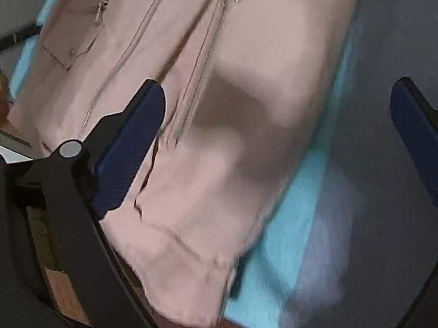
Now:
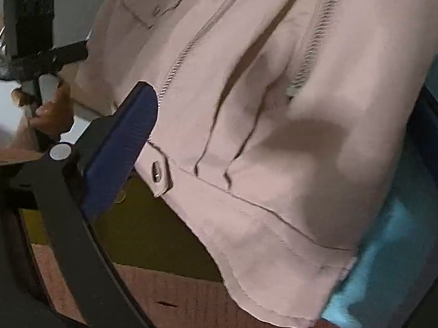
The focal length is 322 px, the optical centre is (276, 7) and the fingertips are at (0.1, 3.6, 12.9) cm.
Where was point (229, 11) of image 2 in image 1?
[129, 59]
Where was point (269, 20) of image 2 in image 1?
[159, 71]
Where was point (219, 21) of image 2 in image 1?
[122, 69]
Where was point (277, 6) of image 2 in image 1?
[165, 57]
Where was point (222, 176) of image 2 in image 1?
[133, 206]
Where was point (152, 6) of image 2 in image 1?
[68, 48]
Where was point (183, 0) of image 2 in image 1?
[93, 44]
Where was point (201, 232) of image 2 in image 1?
[126, 253]
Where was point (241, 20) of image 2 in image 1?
[139, 68]
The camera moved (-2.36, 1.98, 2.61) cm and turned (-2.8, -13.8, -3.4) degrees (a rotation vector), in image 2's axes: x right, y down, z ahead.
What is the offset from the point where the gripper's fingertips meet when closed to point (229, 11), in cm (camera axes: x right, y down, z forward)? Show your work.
Same point in image 1: (129, 59)
Lens distortion: too large to triangulate
Estimated depth ~ 20.1 cm
Right of the camera = (x - centre x) * depth / focal length = (229 - 276) * 20.1 / 322 = -2.9 cm
Down from the camera = (y - centre y) * depth / focal length = (11 - 7) * 20.1 / 322 = 0.2 cm
Offset = (right, down, depth) - fingertips = (-2.9, 0.2, 20.1) - (0.1, 3.6, 12.9) = (-3.0, -3.4, 7.2) cm
Would the fingertips close on that exact spot? no
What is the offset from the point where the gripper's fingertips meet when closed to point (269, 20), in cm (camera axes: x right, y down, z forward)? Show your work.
Same point in image 1: (159, 71)
Lens distortion: too large to triangulate
Estimated depth ~ 16.9 cm
Right of the camera = (x - centre x) * depth / focal length = (269 - 276) * 16.9 / 322 = -0.4 cm
Down from the camera = (y - centre y) * depth / focal length = (20 - 7) * 16.9 / 322 = 0.7 cm
Offset = (right, down, depth) - fingertips = (-0.4, 0.7, 16.9) - (0.1, 3.6, 12.9) = (-0.5, -2.9, 4.0) cm
Would the fingertips close on that exact spot? no
